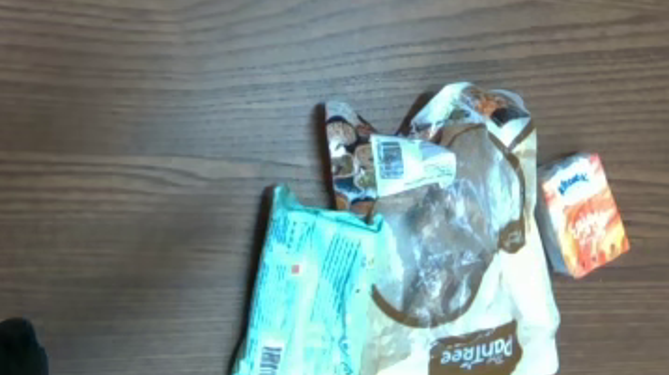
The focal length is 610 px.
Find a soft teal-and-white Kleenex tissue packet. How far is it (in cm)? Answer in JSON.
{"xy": [307, 325], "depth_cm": 36.3}
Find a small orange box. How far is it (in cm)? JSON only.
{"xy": [582, 226], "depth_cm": 41.3}
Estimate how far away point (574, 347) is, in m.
0.441
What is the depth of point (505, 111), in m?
0.398
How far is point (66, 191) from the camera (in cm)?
34.9
